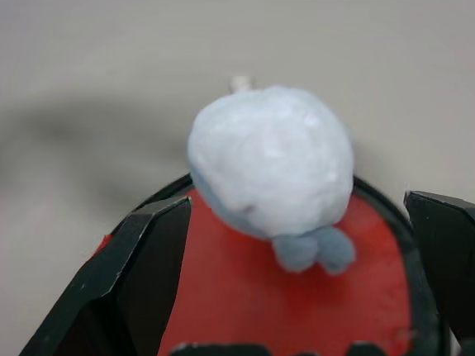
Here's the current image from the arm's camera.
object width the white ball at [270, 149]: 6.7 cm
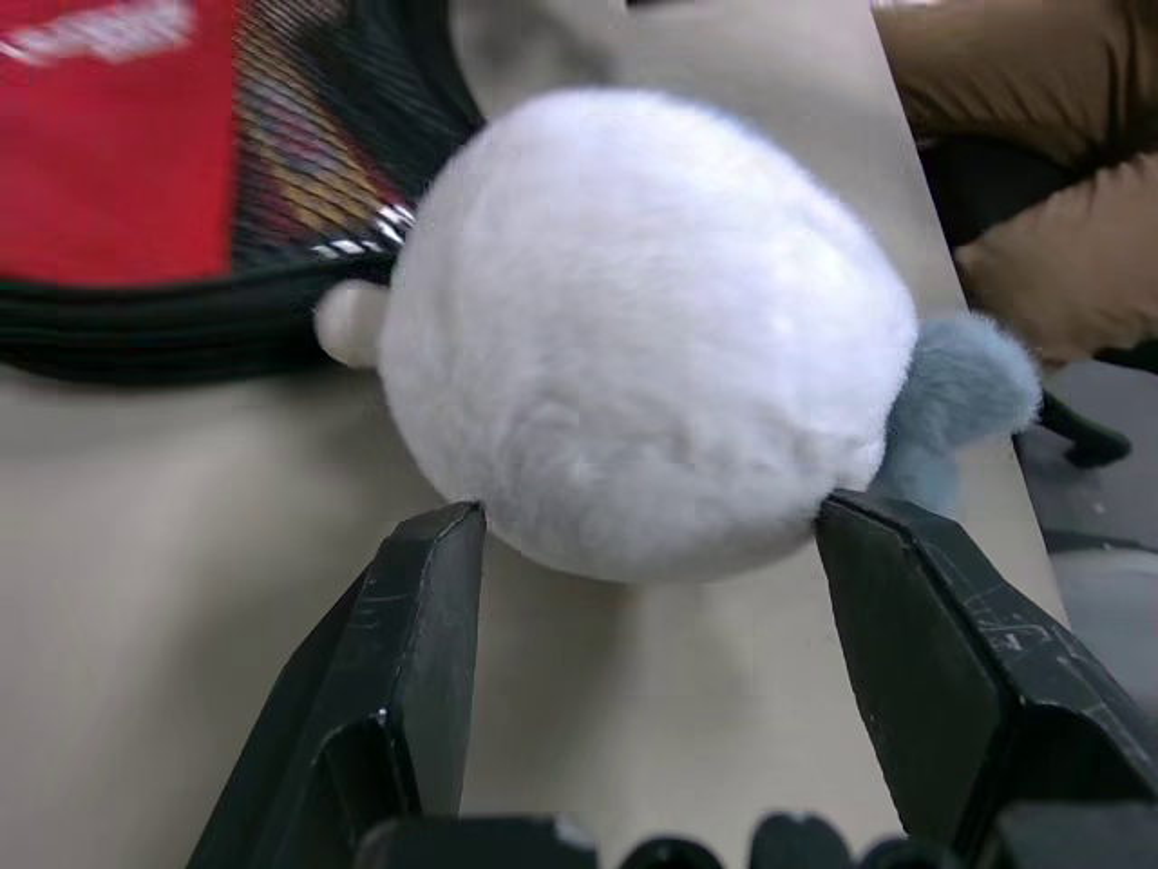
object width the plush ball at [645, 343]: 7.9 cm
